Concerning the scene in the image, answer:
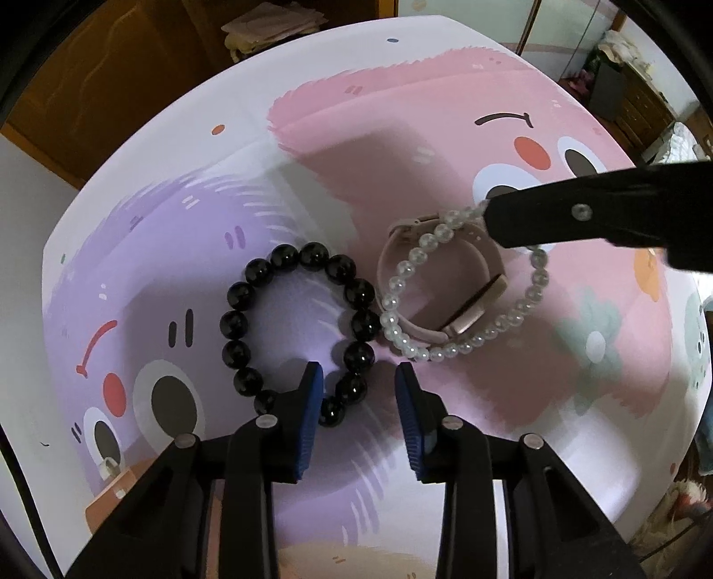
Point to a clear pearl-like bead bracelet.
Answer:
(445, 284)

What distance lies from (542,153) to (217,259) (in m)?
0.245

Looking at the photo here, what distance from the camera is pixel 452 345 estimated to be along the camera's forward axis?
0.389 ft

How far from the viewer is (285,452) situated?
6.8 cm

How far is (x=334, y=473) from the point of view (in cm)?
12.1

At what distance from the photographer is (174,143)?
17.4 cm

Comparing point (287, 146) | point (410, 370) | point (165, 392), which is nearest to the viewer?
point (410, 370)

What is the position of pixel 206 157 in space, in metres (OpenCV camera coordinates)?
(-0.113, -0.111, 0.166)

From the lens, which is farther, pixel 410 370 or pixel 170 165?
pixel 170 165

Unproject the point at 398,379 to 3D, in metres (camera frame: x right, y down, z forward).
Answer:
(0.019, 0.033, 0.113)

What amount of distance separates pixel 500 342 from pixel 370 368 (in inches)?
2.76

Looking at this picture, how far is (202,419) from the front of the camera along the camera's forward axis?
0.129 m

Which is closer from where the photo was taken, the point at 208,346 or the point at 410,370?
the point at 410,370

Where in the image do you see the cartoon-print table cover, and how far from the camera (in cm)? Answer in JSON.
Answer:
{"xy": [401, 133], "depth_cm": 15.9}

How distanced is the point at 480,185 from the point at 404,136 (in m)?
0.060

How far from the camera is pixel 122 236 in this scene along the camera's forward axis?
0.520 feet

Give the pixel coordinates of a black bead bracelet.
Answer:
(294,329)

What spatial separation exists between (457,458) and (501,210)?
7.6 centimetres

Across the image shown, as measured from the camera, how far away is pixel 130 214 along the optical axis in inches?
6.38

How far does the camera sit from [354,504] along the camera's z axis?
116 millimetres
